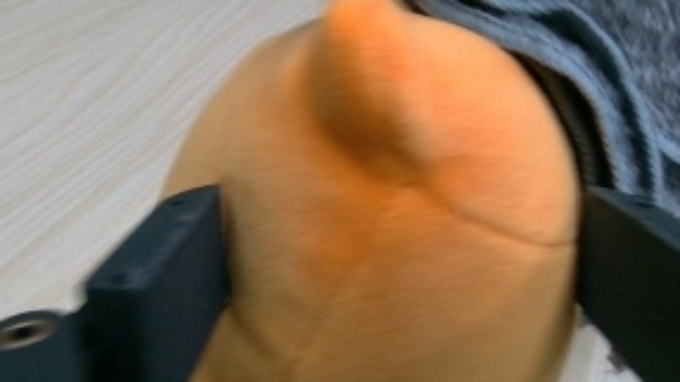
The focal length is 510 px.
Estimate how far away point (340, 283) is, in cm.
8.1
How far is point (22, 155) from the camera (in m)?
0.260
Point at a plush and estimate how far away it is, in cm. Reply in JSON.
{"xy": [377, 141], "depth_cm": 7.9}
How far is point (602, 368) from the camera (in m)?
0.198
